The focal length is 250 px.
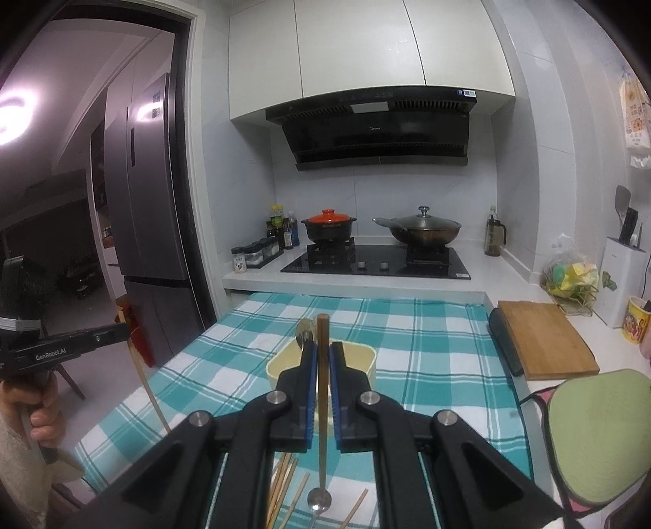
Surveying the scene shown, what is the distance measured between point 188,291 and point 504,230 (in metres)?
1.502

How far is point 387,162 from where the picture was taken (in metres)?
1.133

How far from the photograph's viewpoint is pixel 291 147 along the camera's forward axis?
112.3cm

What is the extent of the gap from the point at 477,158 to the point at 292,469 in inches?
55.40

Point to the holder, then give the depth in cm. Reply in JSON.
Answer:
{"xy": [360, 358], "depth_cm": 43.0}

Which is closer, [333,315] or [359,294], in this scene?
[333,315]

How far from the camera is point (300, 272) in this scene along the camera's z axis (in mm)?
999

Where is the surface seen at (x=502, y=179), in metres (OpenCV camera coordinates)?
(0.872, -0.491, 0.897)

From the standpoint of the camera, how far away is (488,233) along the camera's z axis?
1012 mm

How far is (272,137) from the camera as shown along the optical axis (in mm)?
1286

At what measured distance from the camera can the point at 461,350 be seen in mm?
530

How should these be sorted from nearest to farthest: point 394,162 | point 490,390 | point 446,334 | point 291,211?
point 490,390 → point 446,334 → point 394,162 → point 291,211

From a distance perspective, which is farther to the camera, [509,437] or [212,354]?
[212,354]

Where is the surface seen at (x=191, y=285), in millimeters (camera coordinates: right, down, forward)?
(-605, 18, 1050)

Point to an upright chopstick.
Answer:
(322, 423)

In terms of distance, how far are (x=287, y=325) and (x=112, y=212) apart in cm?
144.0

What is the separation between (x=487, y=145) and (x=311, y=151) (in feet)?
3.035

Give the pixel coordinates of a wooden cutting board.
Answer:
(545, 338)

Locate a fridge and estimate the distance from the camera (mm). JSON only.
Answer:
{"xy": [147, 203], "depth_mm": 980}

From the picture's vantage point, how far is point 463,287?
0.736m

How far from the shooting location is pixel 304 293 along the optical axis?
0.912 meters

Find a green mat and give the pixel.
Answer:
(598, 431)

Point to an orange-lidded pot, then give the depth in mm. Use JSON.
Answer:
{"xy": [328, 226], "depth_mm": 1039}
